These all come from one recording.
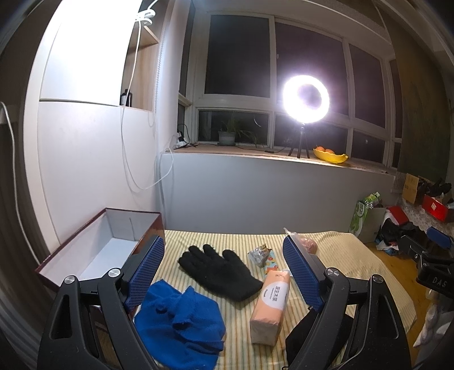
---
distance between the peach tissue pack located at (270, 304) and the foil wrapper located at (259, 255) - 19.0 centimeters.
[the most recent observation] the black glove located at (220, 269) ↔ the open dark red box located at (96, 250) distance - 32.7 centimeters.
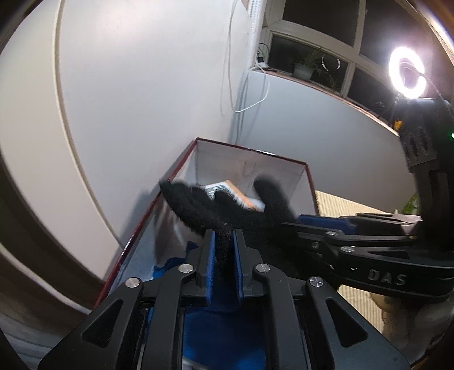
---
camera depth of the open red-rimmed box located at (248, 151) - 26.3 centimeters.
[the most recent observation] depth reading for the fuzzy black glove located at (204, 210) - 14.2 centimeters.
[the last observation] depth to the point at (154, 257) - 18.9 centimeters.
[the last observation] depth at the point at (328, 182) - 69.6 centimeters.
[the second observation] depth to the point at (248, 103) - 58.5 centimeters.
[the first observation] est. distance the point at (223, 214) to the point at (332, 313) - 81.2 centimeters.
